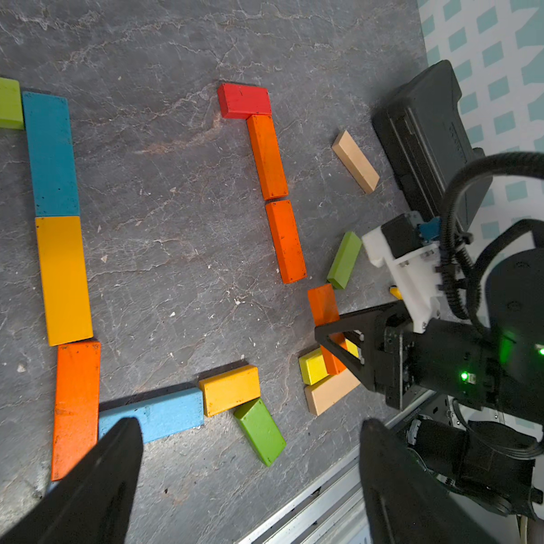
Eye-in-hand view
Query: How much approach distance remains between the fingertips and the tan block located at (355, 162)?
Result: The tan block located at (355, 162): 387mm.
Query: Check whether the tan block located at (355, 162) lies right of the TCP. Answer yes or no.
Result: Yes.
